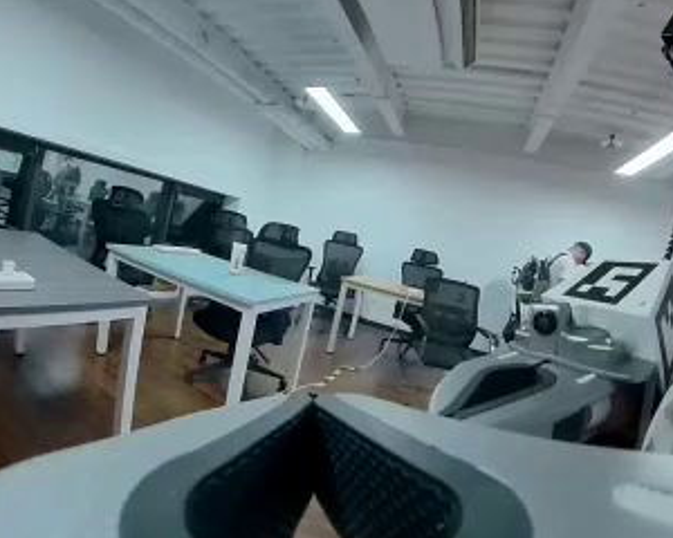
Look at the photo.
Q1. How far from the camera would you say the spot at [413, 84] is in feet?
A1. Around 10.2 feet

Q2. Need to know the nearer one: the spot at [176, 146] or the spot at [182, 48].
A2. The spot at [182, 48]

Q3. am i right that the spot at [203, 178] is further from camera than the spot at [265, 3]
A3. Yes

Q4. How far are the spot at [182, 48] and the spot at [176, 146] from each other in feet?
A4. Around 3.4 feet

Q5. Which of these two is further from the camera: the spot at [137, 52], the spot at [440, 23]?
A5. The spot at [137, 52]

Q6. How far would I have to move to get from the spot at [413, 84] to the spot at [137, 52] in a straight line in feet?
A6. Around 8.6 feet

